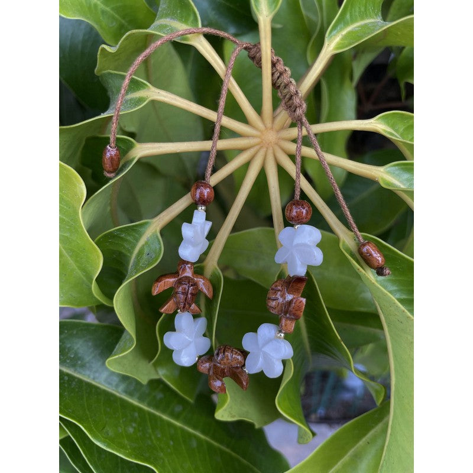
Question: Checking: how far is the braided macrame knot located at (x=281, y=83) from my camera right now, in meters?
Answer: It's 0.243 m away.

Question: In three-dimensional space, how far apart are the wooden bead located at (x=110, y=161) and the point at (x=126, y=386), in meters?
Answer: They're about 0.082 m apart.

Question: Checking: how far is the braided macrame knot located at (x=281, y=83) from the brown wooden bead located at (x=182, y=288), in meters?
Answer: approx 0.068 m

Question: Estimate the distance between the camera and the wooden bead located at (x=110, y=161). I need it in meters.
Answer: Depth: 0.243 m.

Question: I'd like to know the distance between the point at (x=262, y=163) and the white plumeria flower bead located at (x=187, y=339). I need it in meters.
Answer: Straight line: 0.061 m.

Question: 0.1 m: is the white plumeria flower bead located at (x=187, y=339) farther than that from the camera? Write 1 for yes and 0 for no.
Answer: 1

Question: Please verify whether the lens is less than 0.1 m from the brown wooden bead located at (x=182, y=288). Write 1 for yes and 0 for no.
Answer: 0

Question: does the point at (x=120, y=270) exceed 0.15 m in distance from the camera
Write 1 for yes and 0 for no.
Answer: 1

